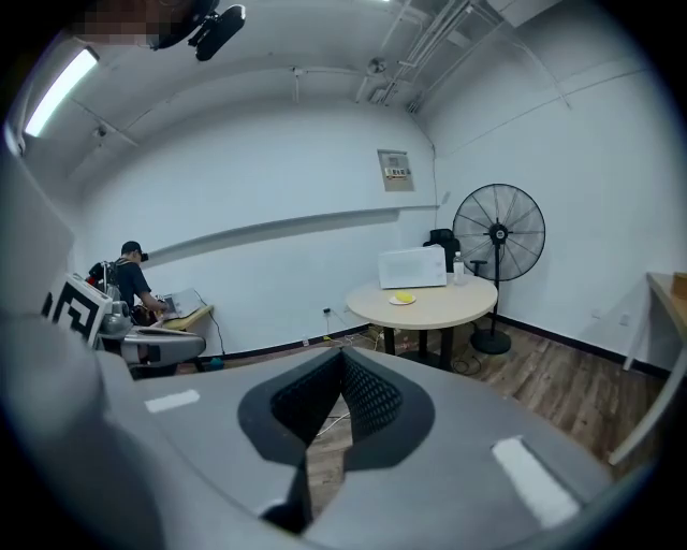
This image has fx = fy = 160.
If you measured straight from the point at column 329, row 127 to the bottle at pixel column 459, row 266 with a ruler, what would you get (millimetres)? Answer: 2007 mm.
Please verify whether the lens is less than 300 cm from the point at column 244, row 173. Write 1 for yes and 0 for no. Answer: 1
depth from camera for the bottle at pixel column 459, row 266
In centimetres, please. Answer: 88.2 cm.
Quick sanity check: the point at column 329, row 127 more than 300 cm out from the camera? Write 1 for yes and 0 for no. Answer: 0
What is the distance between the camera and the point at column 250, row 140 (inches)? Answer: 54.1 in.
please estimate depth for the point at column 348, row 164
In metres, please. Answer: 1.656 m.
